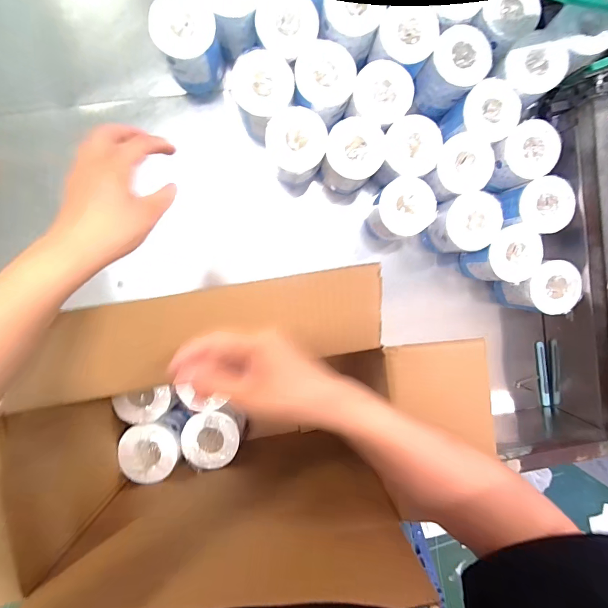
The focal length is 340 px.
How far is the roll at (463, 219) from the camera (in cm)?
63.6
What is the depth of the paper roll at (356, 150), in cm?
60.3
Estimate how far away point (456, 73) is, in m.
0.564
